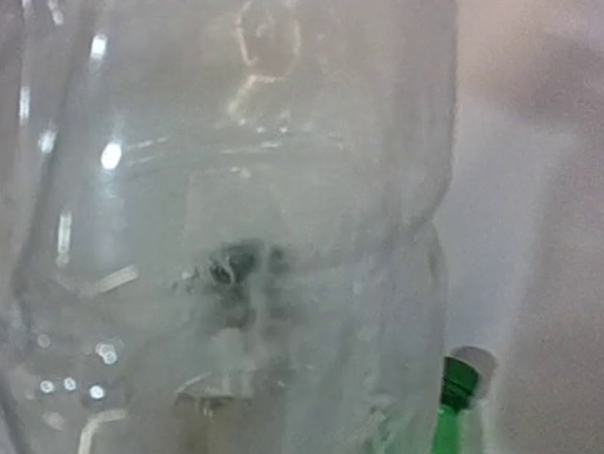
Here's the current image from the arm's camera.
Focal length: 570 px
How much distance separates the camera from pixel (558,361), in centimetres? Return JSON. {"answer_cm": 32.4}
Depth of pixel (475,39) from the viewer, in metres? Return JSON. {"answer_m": 0.452}
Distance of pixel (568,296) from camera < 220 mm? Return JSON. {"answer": false}
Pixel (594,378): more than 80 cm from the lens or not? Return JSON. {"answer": false}
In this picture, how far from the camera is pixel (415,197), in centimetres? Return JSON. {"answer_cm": 37.3}
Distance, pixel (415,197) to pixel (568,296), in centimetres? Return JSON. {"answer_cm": 12.2}
